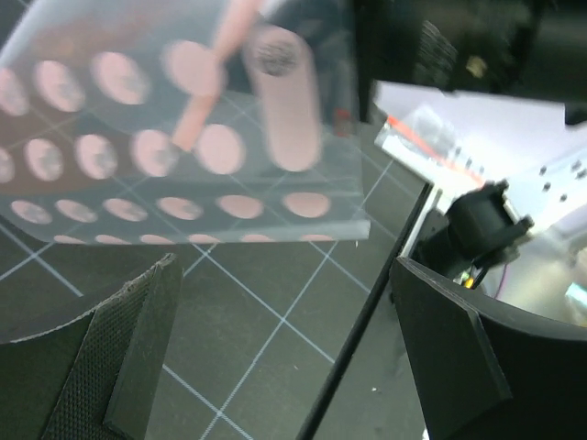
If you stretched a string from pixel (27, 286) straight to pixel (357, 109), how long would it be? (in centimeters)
approx 30.9 cm
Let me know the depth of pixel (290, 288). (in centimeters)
Close to 40.6 cm.
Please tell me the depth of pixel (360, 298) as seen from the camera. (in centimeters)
Approximately 43.9 cm.
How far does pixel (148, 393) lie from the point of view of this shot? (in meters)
Around 0.115 m.
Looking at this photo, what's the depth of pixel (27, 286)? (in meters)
The camera is 0.304 m from pixel (27, 286).
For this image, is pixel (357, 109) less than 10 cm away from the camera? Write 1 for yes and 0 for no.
0
